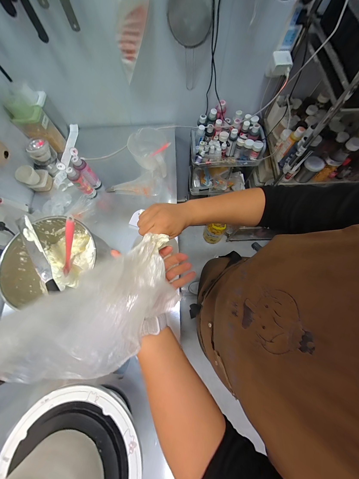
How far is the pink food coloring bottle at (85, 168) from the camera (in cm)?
63.9
